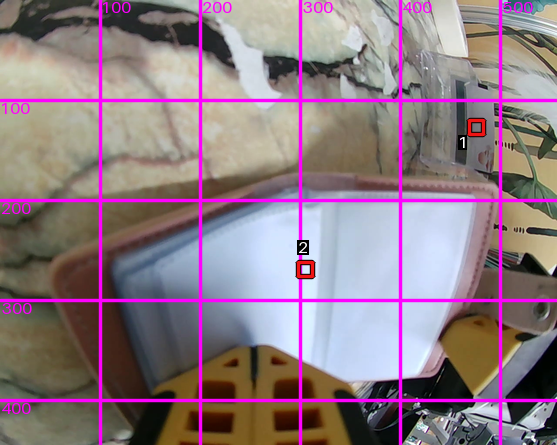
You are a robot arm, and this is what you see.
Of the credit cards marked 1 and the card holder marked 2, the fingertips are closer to the card holder.
